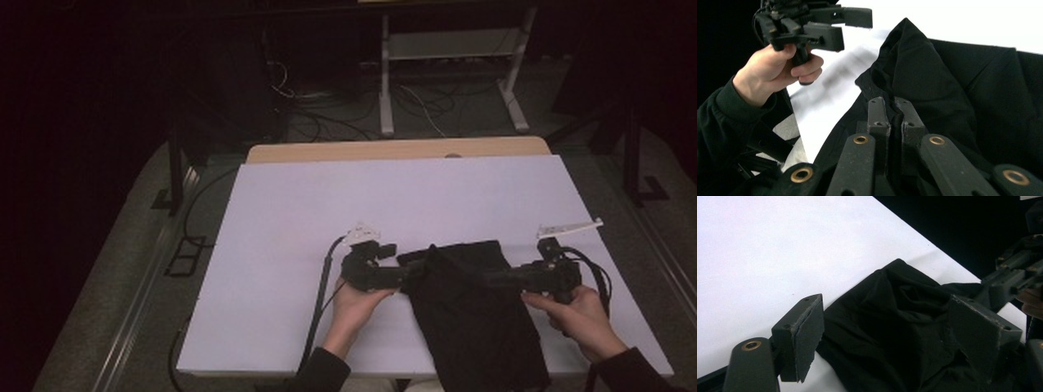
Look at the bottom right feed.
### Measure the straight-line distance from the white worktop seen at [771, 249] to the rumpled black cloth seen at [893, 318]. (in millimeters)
~159 mm

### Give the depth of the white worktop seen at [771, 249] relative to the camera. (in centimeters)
Approximately 20.3 cm.

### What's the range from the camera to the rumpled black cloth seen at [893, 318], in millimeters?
Roughly 192 mm from the viewpoint.

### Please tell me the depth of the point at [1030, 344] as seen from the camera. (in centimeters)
Close to 6.3 cm.

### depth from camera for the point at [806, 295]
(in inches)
Estimated at 7.1 in.

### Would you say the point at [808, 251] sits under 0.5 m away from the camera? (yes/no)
yes

